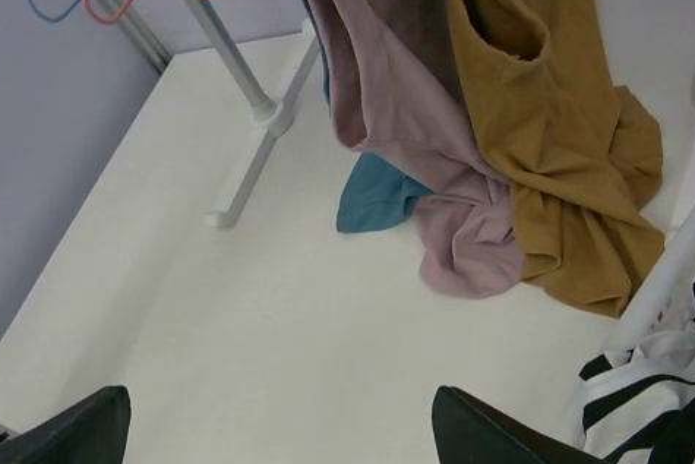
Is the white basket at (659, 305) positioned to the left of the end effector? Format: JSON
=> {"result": false}
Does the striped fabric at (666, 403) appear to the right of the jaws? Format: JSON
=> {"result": true}
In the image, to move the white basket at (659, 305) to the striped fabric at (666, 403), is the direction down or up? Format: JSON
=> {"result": "down"}
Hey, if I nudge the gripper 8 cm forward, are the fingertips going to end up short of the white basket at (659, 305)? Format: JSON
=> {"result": true}
